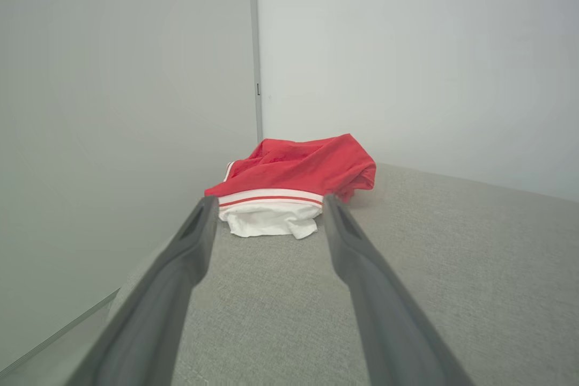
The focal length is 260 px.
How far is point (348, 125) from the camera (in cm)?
77.0
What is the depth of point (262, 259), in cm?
30.6
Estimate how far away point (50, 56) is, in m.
0.392
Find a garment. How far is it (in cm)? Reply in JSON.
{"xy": [295, 177], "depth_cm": 34.2}
